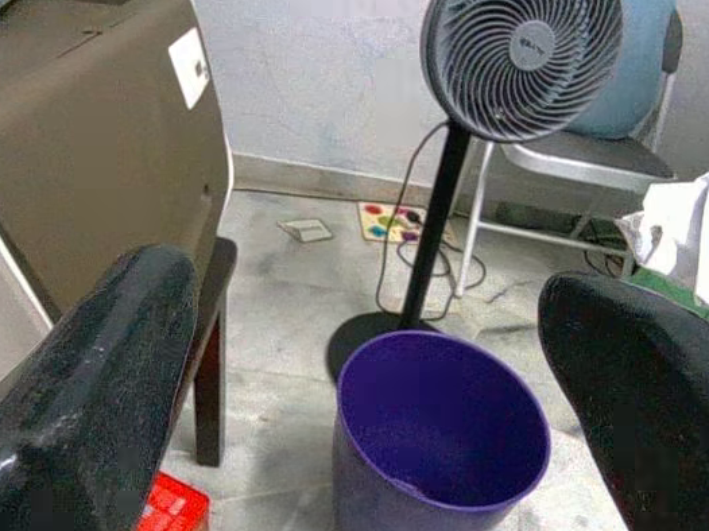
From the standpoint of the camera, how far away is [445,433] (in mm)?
867

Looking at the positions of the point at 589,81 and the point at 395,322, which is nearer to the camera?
the point at 589,81

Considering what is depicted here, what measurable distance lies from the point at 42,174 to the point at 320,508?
77.4cm

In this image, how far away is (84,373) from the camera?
0.060 metres

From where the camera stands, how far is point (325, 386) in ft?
3.499

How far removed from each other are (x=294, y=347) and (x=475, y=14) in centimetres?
72.1

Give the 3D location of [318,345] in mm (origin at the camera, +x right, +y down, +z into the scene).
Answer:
(-76, 168, 1150)

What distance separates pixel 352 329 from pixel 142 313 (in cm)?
111.9

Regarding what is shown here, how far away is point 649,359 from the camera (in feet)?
0.240

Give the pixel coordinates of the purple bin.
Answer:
(437,448)

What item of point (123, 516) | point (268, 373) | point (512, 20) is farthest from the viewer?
point (268, 373)

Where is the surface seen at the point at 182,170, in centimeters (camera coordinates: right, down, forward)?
(-13.2, -7.3, 41.2)

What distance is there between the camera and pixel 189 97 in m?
0.444

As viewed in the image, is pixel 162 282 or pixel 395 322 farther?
pixel 395 322

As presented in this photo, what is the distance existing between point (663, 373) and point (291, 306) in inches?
46.36

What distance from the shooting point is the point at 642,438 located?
0.075 meters

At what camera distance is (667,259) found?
20.7 cm

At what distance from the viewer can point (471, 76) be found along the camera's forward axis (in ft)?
2.335
